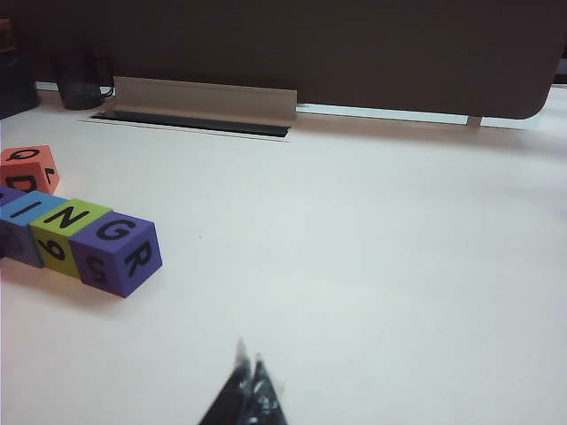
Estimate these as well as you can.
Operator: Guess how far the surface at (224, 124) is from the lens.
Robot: It's roughly 28.6 inches from the lens.
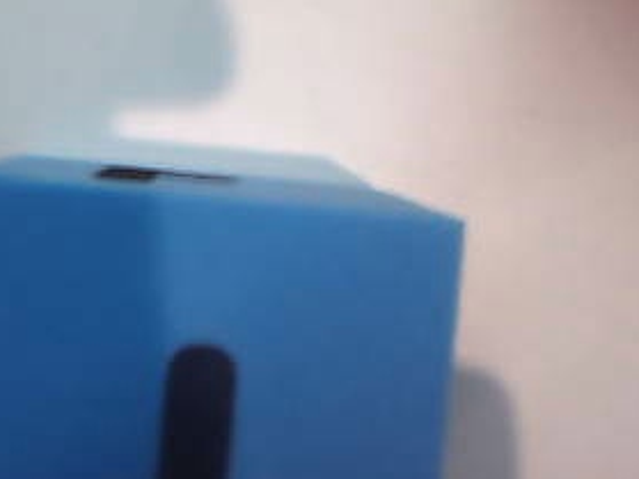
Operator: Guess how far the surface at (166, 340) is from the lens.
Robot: It's roughly 3.8 inches from the lens.
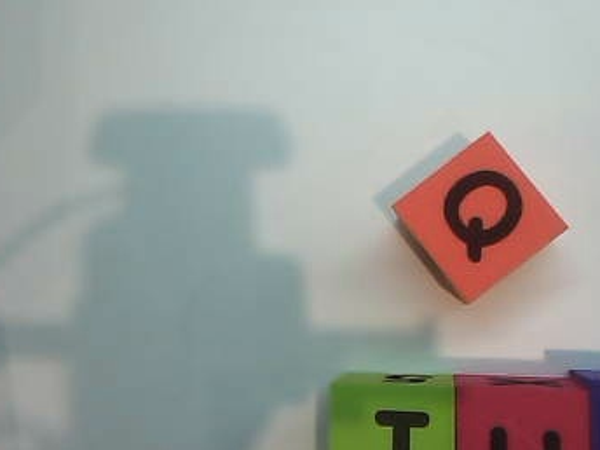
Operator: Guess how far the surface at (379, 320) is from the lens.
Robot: It's roughly 14.4 inches from the lens.
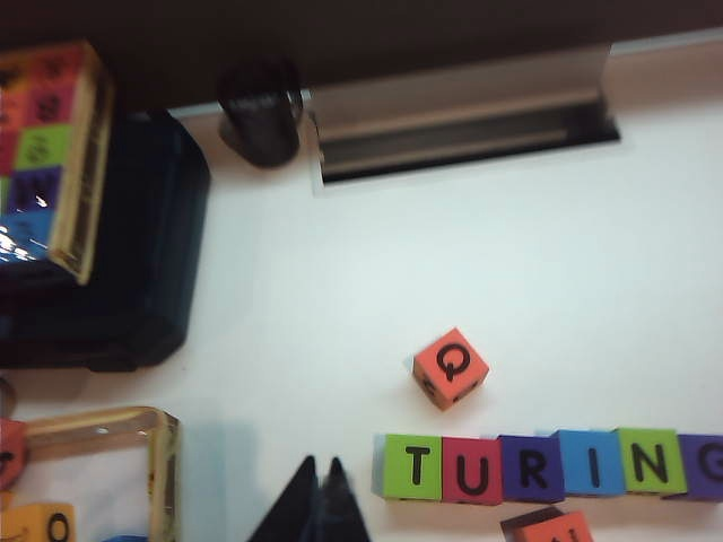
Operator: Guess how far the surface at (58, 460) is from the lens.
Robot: It's roughly 20.1 inches from the lens.
